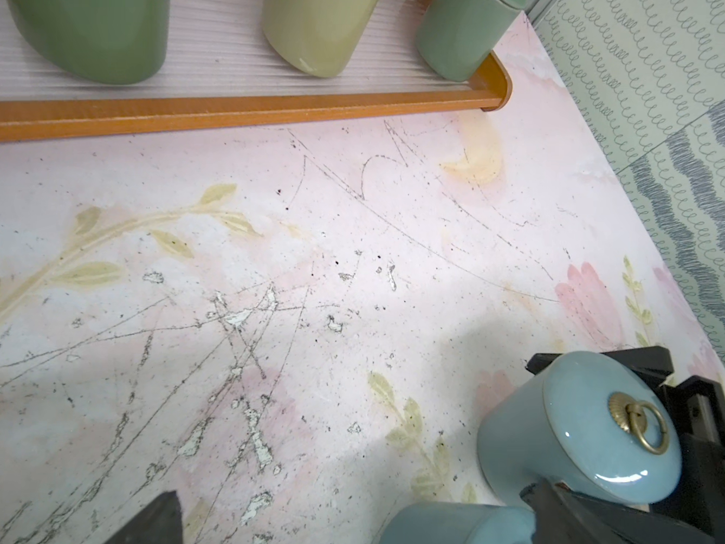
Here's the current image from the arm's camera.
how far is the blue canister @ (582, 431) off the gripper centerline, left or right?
The left-right offset of the blue canister @ (582, 431) with respect to the end effector is 119 millimeters right.
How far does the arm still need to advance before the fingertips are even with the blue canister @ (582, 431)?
The fingertips would draw even with the blue canister @ (582, 431) after a forward move of 83 millimeters.
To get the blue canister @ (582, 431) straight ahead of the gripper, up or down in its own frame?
In the gripper's own frame, the vertical direction toward the blue canister @ (582, 431) is down.
